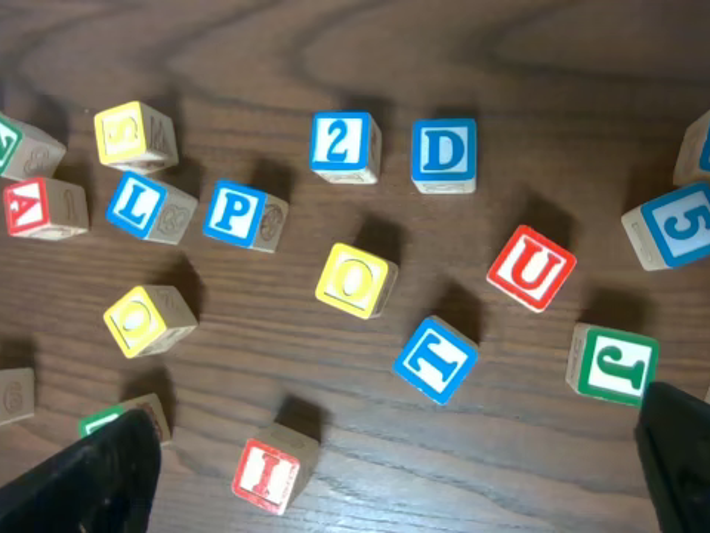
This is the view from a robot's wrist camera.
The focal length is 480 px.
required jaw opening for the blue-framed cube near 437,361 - 3.0 centimeters
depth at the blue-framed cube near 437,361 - 22.2 centimeters
